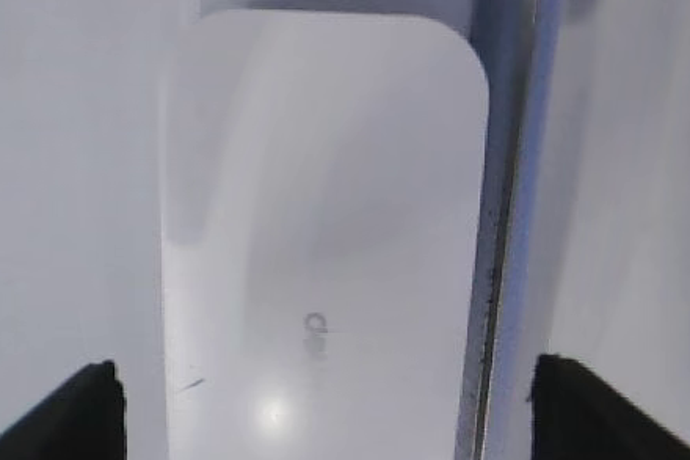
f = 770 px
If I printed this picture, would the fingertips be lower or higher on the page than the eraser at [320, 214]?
In the picture, the fingertips appear lower than the eraser at [320, 214].
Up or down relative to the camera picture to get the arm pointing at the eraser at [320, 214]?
The gripper should go up.
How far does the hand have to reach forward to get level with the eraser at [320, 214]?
40 millimeters.
